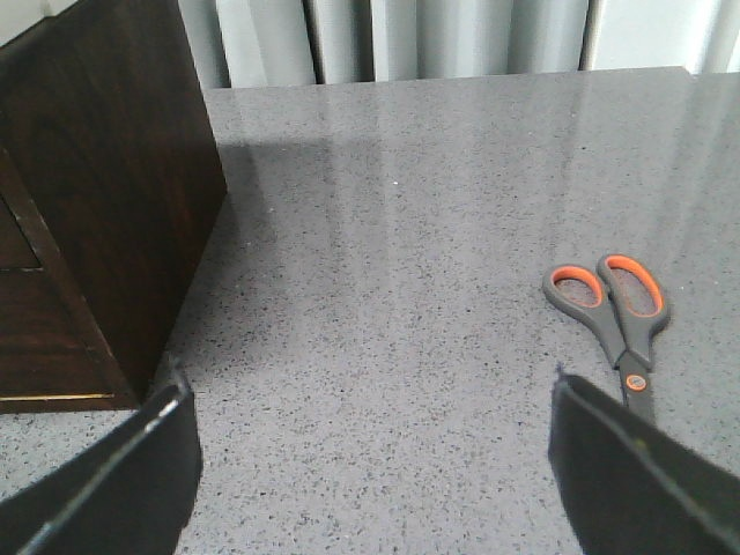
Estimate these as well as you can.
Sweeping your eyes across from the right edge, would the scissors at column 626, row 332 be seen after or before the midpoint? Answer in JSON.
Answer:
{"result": "before"}
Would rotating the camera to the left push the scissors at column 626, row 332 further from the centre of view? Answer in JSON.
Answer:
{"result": "yes"}
